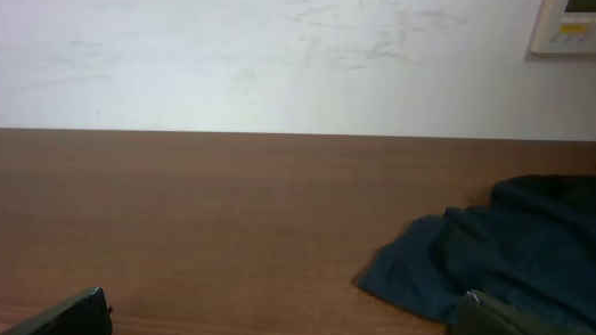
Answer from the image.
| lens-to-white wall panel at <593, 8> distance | 52 cm |
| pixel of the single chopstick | can't see any single chopstick |
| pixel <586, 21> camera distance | 52 cm |
